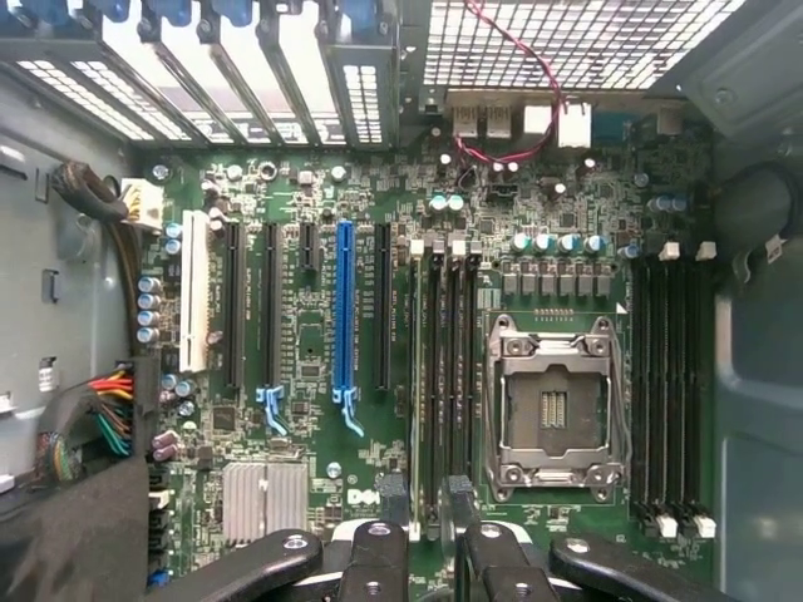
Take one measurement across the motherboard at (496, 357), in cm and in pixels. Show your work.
True span ≈ 30.5 cm
Edges: (162, 369), (707, 351)
Apparent span = √((707 - 162)² + (369 - 351)²) = 545 px
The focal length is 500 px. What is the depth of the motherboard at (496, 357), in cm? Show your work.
Distance from the camera = focal length × true span / apparent span = 500 × 30.5 / 545 = 28.0 cm
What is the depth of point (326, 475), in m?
0.274
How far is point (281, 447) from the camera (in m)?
0.273
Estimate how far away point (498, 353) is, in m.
0.275
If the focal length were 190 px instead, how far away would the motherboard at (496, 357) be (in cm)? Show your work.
Distance from the camera = focal length × true span / apparent span = 190 × 30.5 / 545 = 10.6 cm
